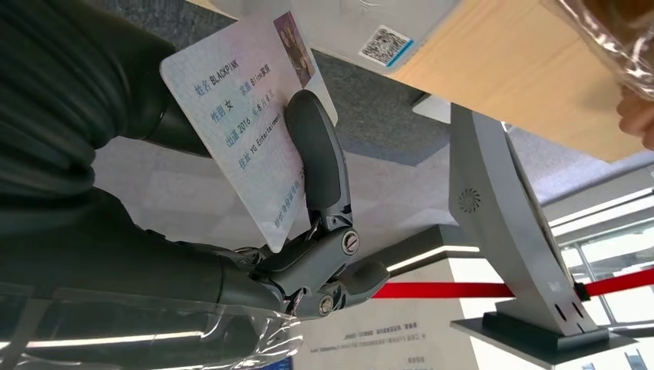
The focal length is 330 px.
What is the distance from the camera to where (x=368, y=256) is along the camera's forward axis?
396.3 cm

